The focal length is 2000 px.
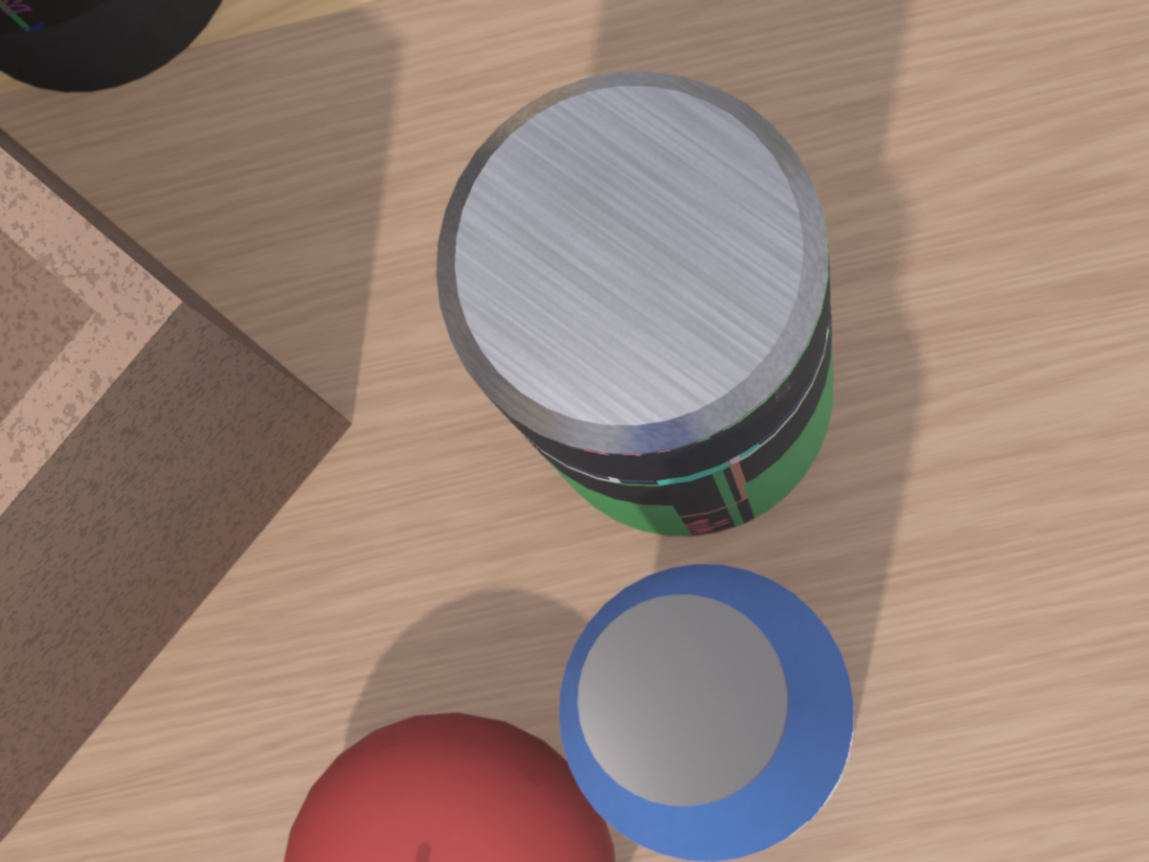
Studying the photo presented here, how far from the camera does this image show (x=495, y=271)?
33.4 cm

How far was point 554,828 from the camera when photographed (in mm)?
386

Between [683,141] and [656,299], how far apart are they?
0.027 meters

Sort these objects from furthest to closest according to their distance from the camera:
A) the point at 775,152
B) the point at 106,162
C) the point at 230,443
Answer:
1. the point at 106,162
2. the point at 230,443
3. the point at 775,152

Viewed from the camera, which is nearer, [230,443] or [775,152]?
[775,152]

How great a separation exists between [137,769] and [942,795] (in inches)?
7.05

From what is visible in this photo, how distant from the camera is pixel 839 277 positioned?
45.0cm

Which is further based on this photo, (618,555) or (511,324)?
(618,555)

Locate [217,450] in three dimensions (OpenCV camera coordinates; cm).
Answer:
(-7.2, 0.4, 40.2)

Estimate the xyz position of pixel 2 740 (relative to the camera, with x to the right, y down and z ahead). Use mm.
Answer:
(-118, 64, 412)

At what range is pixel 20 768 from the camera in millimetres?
432

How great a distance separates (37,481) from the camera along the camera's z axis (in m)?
0.343

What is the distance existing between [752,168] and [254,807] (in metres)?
0.200

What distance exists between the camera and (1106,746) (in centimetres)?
42.5

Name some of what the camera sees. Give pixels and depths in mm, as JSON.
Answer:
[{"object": "bottle", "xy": [707, 713], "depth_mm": 285}]

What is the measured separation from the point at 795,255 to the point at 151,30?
20.2cm

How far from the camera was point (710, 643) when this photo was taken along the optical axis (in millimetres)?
287

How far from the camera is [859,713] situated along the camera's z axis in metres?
0.433
